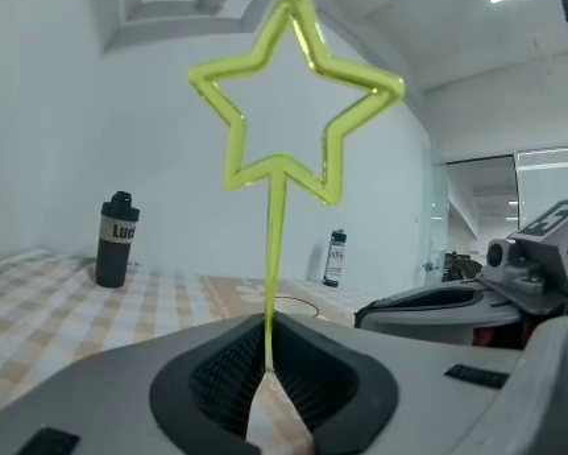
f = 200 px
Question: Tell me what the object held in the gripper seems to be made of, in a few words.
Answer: Shiny, translucent plastic

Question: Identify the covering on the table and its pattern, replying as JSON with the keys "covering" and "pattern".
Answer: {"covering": "tablecloth", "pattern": "beige and white checks"}

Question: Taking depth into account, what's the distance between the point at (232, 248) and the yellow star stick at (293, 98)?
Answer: About 743 mm

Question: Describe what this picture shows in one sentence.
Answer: A gripper holds a yellow-green star-shaped wand upright over a table with a checked cloth, with a dark tumbler and another bottle behind it and a second gripper device at the right.

